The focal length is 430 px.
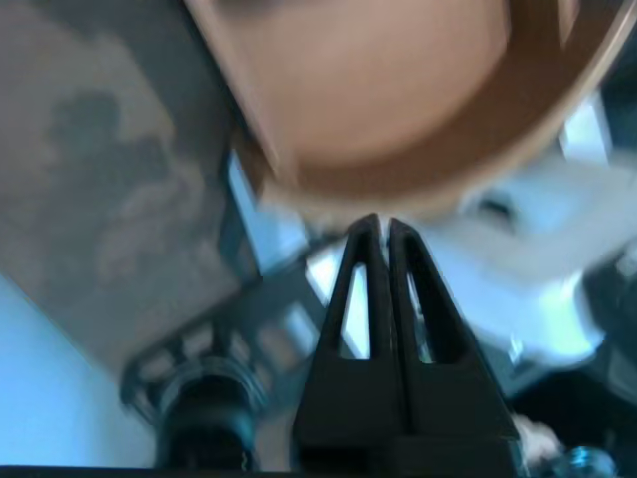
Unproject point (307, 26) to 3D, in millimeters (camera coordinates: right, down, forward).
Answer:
(-9, -173, 354)

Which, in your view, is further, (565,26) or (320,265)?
(320,265)

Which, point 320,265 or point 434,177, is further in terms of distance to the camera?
point 320,265

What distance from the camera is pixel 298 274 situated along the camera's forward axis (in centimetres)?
45.3

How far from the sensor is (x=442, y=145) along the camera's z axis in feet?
1.277

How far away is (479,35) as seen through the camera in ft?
1.288

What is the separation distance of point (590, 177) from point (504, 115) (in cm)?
9.3

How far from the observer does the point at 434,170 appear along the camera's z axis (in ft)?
1.188

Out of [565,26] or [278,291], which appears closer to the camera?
[565,26]

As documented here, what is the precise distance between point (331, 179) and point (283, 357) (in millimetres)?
225

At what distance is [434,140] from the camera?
399mm

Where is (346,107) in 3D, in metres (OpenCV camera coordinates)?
(0.025, -0.118, 0.390)

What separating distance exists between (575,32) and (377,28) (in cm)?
16.5

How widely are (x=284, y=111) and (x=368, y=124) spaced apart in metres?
0.079

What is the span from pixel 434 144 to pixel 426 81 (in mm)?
60

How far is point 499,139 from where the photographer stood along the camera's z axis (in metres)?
0.361

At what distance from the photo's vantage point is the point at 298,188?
324 mm

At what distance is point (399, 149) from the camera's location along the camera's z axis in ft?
1.331

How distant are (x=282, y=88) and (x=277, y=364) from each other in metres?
0.291

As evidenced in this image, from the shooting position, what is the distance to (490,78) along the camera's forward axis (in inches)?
16.16

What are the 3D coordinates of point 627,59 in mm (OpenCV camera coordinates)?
(322, -188, 429)
